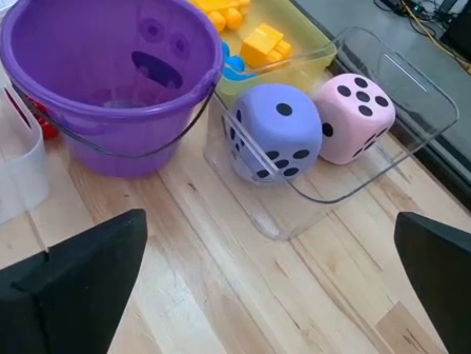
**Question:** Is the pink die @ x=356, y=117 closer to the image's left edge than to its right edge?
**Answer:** no

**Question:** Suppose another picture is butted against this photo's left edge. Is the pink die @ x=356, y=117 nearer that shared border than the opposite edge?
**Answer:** no

